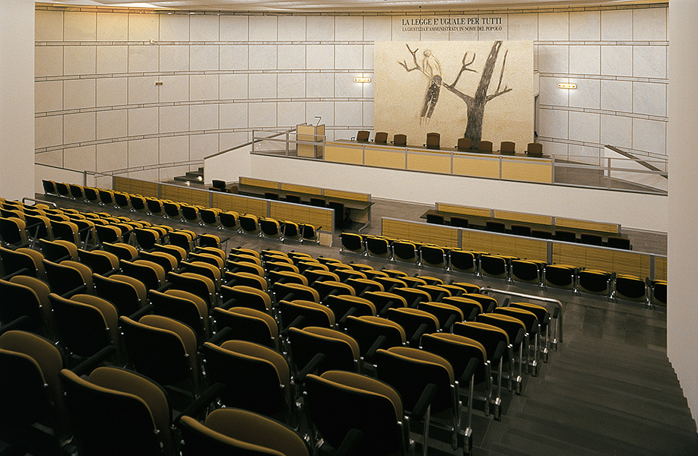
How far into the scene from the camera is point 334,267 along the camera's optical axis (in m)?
8.39

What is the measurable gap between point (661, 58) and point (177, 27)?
46.6ft

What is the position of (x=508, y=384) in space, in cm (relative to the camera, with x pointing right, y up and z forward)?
(125, -123, 494)

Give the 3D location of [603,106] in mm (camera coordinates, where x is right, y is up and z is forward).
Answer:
(7481, 3567, 18578)

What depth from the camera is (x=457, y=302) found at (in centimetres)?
627

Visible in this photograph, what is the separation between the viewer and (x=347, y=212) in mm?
15344

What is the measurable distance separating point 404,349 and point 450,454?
69cm

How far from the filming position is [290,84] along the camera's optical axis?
70.8 feet

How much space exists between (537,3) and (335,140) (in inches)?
291

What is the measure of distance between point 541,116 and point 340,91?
6776mm

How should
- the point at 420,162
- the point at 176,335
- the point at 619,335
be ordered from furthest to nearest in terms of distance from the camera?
the point at 420,162
the point at 619,335
the point at 176,335

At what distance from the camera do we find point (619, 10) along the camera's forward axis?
17.9 m

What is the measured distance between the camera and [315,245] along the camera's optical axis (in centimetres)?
1209

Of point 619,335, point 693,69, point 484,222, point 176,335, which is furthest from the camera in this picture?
point 484,222

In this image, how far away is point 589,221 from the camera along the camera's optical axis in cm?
1326

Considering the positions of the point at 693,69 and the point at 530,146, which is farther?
the point at 530,146

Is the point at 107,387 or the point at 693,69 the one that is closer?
the point at 107,387

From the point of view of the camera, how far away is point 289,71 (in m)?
21.5

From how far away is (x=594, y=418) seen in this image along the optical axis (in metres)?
4.49

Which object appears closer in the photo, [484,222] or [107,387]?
[107,387]

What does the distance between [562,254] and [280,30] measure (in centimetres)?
1392

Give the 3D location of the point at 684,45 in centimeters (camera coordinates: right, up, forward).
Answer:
(289, 158, 545)

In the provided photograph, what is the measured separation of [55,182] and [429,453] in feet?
43.8
